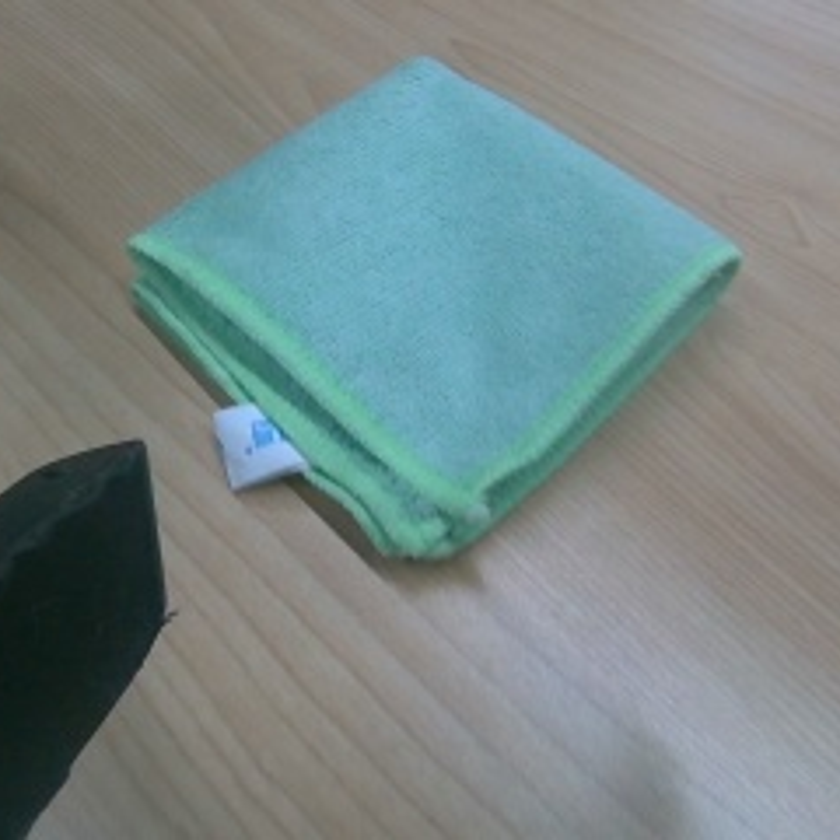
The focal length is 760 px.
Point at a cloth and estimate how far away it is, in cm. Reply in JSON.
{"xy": [435, 285], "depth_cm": 19.5}
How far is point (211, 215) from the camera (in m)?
0.204
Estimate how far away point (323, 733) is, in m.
0.161
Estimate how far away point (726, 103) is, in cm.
27.3
